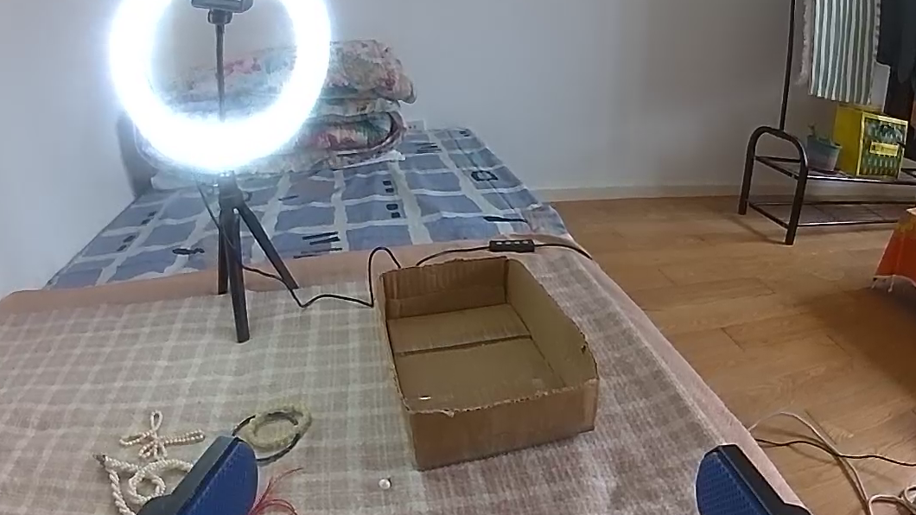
**Horizontal direction for moving the tripod at (x=234, y=212) to the cardboard box at (x=493, y=365)? (left/right)**
Right

**Is the cardboard box at (x=493, y=365) too wide to fit between gripper fingers opened all the way to 10 inches? (yes/no)**
No

**can you tell me if the cardboard box at (x=493, y=365) is down or up from the tripod at (x=234, y=212) in the picture?**
Down

